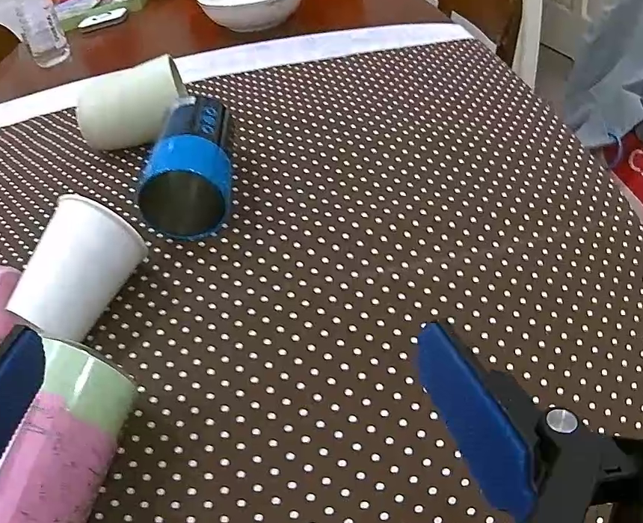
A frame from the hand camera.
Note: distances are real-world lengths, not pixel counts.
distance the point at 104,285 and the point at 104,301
1.1 cm.
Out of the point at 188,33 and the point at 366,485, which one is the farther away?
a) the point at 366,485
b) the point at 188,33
b
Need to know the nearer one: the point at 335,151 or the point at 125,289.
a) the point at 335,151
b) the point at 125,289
b
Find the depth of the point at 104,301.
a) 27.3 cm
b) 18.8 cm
a
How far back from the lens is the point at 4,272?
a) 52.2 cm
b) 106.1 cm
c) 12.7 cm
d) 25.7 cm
d
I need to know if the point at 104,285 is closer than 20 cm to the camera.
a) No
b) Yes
a
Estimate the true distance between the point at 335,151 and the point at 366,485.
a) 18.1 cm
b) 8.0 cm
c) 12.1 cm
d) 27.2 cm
d
